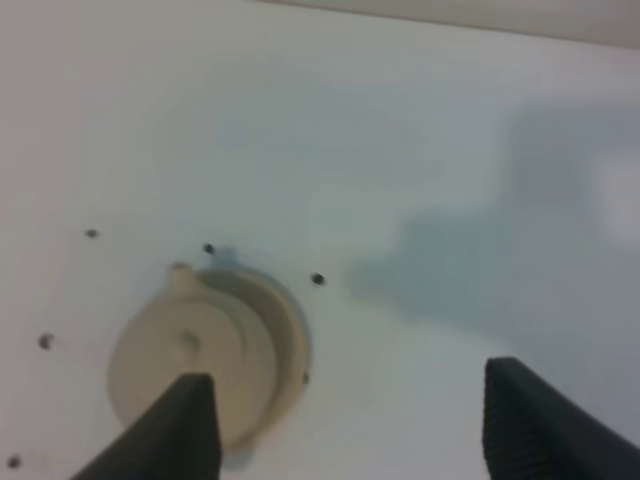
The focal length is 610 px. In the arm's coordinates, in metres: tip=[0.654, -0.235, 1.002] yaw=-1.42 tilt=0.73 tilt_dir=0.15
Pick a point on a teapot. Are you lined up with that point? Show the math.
Teapot: pixel (185, 365)
Where the gripper would land if lowered vertically: (311, 432)
Gap right in the picture ≈ -0.063 m
Gap up in the picture ≈ 0.031 m
Picture right, in the arm's axes = (cos(yaw), sin(yaw)) = (cos(-1.42), sin(-1.42)) = (0.150, -0.989)
Picture up, in the arm's axes = (-sin(yaw), cos(yaw)) = (0.989, 0.150)
Move = gap right × picture right + gap up × picture up = -0.063 × (0.150, -0.989) + 0.031 × (0.989, 0.150) = (0.021, 0.067) m
New position = tip + move = (0.654, -0.235) + (0.021, 0.067) = (0.675, -0.168) m
Distance to move = √(0.021² + 0.067²) = 0.070 m
Lined up (within 0.02 m)? 0.070 ≥ 0.02, so no
